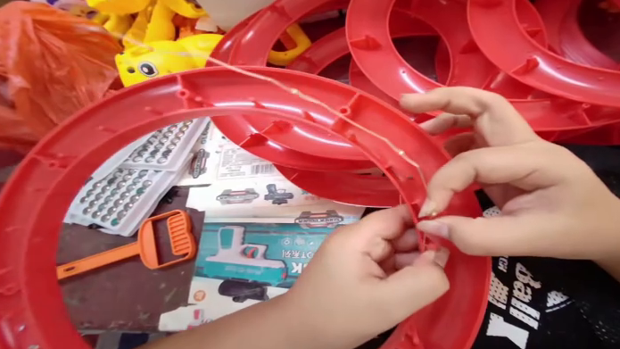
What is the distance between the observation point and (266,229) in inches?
11.98

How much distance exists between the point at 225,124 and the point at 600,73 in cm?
31.7

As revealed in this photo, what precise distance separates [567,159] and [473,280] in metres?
0.094

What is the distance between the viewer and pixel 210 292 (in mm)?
294

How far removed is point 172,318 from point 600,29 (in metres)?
0.599

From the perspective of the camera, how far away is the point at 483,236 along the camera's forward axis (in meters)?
0.113

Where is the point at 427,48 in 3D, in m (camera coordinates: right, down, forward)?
(0.146, -0.207, 0.337)

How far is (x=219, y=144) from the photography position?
374mm

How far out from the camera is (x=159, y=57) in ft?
1.176

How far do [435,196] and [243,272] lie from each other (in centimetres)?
23.2

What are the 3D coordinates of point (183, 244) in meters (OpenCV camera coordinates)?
(-0.123, 0.093, 0.319)

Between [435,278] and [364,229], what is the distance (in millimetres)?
46

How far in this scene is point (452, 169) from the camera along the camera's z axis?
12.1 cm

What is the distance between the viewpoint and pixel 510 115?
0.120 m

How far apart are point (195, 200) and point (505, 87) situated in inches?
13.55

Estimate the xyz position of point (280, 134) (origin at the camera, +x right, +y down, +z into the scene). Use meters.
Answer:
(-0.025, -0.048, 0.269)

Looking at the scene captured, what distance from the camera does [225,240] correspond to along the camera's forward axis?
12.34 inches

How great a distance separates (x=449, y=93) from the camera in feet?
0.409
